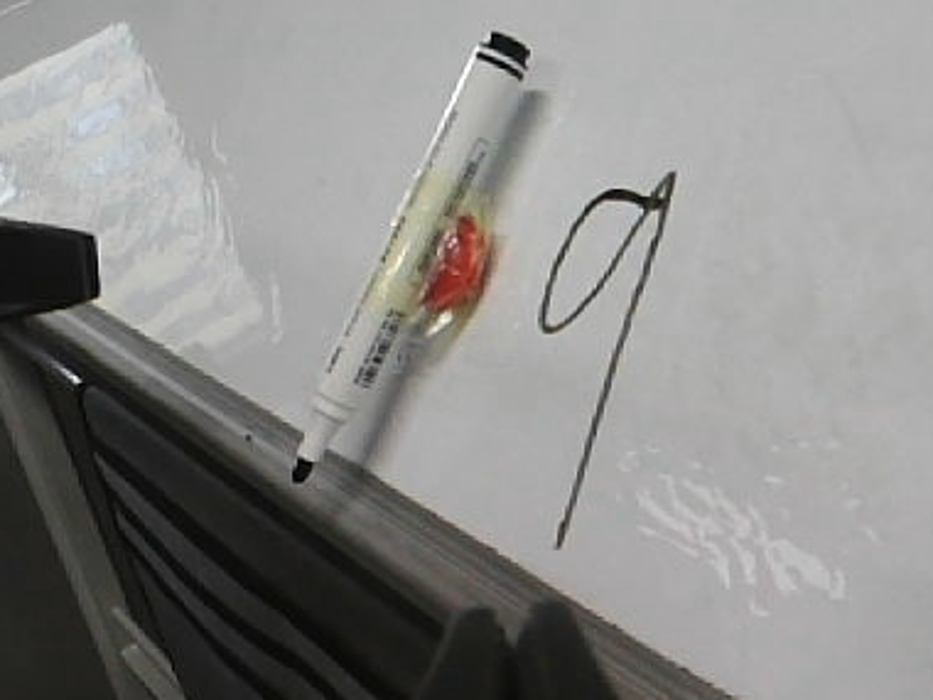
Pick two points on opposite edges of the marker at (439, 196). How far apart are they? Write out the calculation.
Actual span ≈ 13.1 cm
Endpoints: (317, 459), (513, 41)
Span in pixels = √((513 − 317)² + (459 − 41)²) = 462 px
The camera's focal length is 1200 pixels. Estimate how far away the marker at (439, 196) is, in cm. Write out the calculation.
Depth = focal length × actual span / span in pixels = 1200 × 13.1 / 462 = 34.0 cm
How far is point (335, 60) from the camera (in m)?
0.438
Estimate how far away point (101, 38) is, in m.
0.596
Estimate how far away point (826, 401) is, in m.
0.258
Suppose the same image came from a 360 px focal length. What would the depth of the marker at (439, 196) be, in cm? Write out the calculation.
Depth = focal length × actual span / span in pixels = 360 × 13.1 / 462 = 10.2 cm
